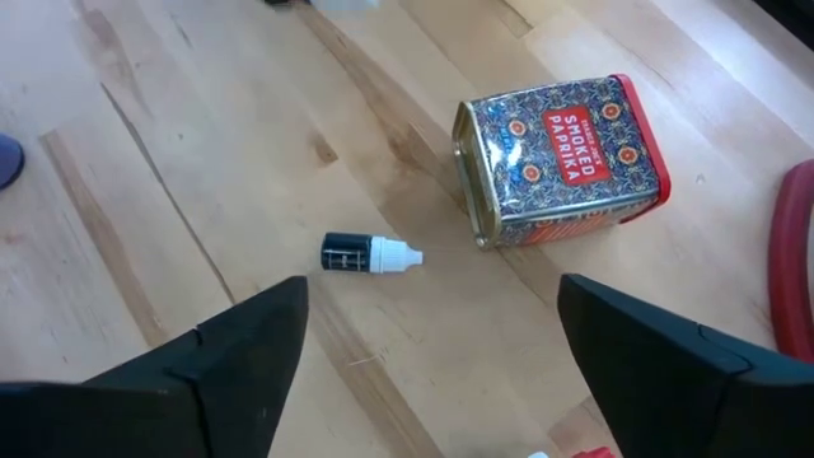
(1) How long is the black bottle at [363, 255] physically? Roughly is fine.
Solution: 0.05 meters
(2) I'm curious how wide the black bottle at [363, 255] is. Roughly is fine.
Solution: 0.02 meters
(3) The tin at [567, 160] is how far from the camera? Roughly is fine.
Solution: 0.18 meters
